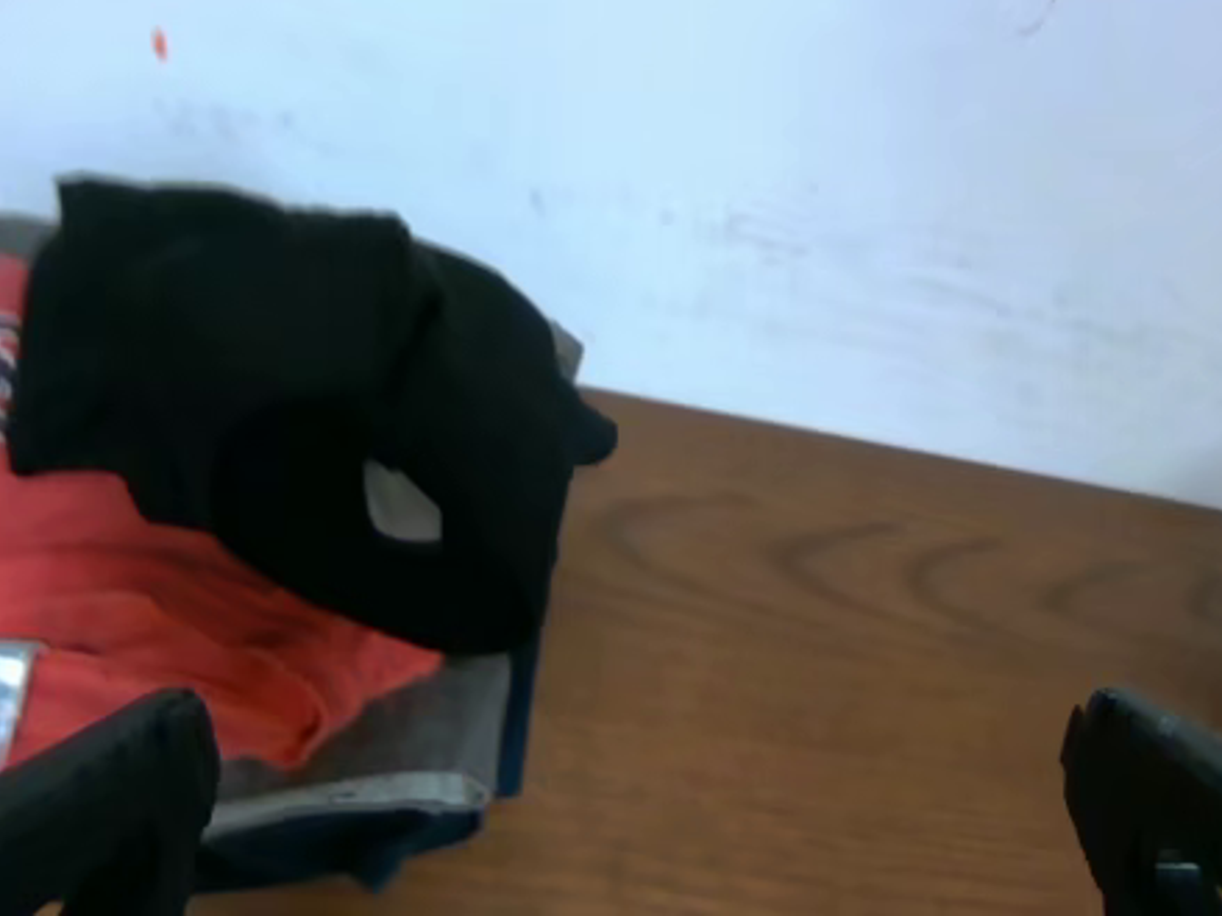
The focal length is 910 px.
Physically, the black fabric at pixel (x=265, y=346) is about nineteen centimetres in length.
